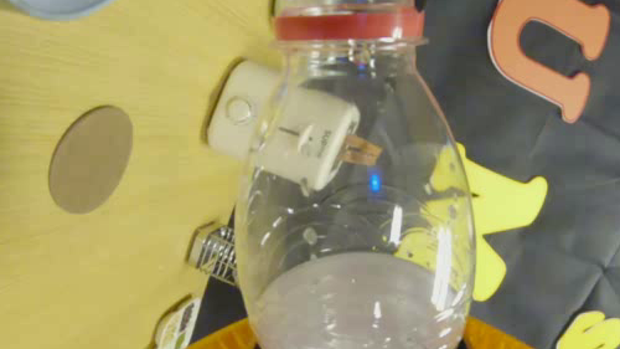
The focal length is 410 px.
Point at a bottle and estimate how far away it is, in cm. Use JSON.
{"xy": [355, 211], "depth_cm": 8.6}
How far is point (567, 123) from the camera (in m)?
0.841
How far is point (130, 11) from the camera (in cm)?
28.9
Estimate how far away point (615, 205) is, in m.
0.885
